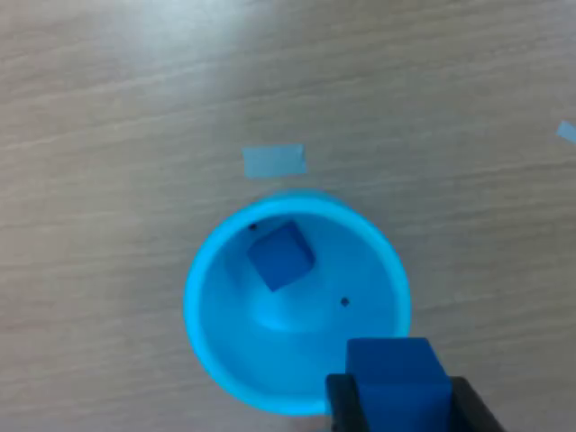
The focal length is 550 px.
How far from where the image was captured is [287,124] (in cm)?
29.5

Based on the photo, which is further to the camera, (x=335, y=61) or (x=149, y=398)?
(x=149, y=398)

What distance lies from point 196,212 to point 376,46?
0.427 feet

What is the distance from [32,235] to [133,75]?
0.108 meters

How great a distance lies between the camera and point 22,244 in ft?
1.032

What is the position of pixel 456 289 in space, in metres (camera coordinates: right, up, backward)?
(0.095, -0.042, -0.312)

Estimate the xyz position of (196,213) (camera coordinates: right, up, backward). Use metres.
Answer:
(-0.051, 0.002, -0.307)

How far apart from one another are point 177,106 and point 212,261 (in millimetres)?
101

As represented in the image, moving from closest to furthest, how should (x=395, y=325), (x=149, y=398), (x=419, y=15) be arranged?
(x=395, y=325), (x=419, y=15), (x=149, y=398)

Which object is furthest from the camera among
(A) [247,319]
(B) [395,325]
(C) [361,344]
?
(A) [247,319]

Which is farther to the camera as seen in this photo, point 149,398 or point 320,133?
point 149,398

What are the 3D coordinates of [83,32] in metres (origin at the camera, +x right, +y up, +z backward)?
(-0.106, 0.095, -0.288)

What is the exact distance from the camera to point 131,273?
316 millimetres

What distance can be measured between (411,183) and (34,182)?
0.678 ft

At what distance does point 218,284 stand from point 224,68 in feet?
0.368

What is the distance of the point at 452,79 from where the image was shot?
0.287 metres

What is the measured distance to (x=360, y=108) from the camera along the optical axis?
292mm

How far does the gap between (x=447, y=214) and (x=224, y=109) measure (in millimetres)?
133

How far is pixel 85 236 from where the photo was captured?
31.2 centimetres

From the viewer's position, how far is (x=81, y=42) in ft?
0.948

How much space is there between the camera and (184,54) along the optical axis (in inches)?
11.36

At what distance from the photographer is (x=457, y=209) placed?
0.302 meters

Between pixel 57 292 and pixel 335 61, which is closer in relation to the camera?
pixel 335 61
